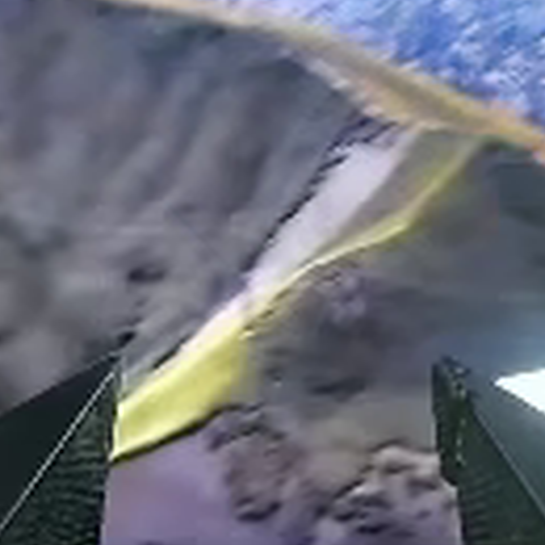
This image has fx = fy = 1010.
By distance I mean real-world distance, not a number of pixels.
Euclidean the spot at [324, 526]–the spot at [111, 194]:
7.4 inches.
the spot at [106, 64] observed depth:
18.7 inches.
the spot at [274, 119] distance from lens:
19.9 inches.
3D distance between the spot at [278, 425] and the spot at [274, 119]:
6.0 inches.
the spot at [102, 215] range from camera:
18.7 inches.
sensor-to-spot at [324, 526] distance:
19.1 inches.
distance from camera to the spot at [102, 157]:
18.7 inches.
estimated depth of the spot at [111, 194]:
18.8 inches.
